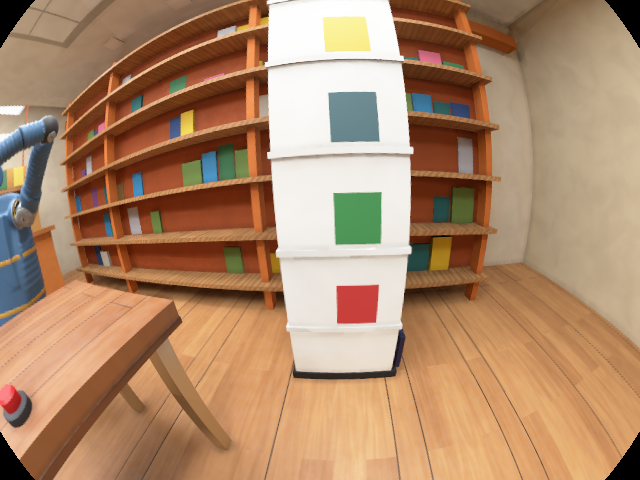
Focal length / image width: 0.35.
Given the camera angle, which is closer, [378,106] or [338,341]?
[378,106]

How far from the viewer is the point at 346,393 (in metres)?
0.95

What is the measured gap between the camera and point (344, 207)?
809 mm

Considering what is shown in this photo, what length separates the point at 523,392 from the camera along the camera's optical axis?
64.1cm

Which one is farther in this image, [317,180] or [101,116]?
[101,116]

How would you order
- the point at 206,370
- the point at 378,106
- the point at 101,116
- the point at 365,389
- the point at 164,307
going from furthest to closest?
the point at 101,116 > the point at 206,370 > the point at 365,389 > the point at 378,106 > the point at 164,307

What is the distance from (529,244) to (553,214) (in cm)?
58.0

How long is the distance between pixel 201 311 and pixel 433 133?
239.9cm

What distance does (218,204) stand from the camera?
1723 mm

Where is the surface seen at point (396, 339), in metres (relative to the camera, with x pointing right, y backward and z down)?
(0.365, -0.958, 0.475)

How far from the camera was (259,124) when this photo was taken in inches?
53.24

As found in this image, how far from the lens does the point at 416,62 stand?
42.72 inches

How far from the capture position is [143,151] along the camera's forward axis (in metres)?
1.39

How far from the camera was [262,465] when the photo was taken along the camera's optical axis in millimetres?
558

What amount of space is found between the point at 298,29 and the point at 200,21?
150.5cm

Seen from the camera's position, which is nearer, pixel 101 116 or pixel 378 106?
pixel 378 106

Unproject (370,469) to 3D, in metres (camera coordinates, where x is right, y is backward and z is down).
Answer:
(0.197, -0.532, 0.897)

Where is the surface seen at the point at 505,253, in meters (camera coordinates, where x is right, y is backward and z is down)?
(2.331, -2.148, 0.170)

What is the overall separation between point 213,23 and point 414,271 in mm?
2846

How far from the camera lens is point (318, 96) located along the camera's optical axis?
2.296 feet

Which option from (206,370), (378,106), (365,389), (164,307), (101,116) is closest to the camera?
(164,307)

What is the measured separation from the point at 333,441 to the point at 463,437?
584mm

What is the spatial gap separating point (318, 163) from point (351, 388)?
107.7 centimetres
